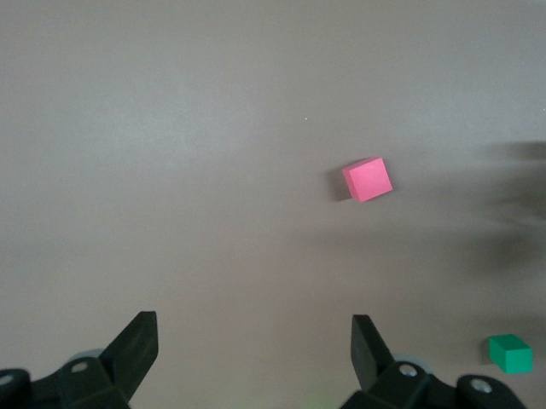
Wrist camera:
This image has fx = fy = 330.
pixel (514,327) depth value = 0.667m
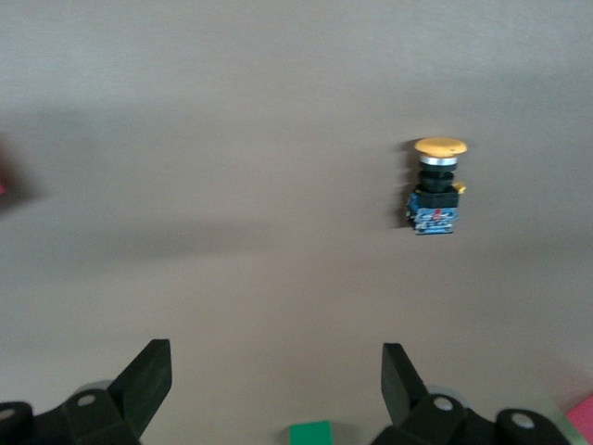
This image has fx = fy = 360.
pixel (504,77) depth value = 0.287m
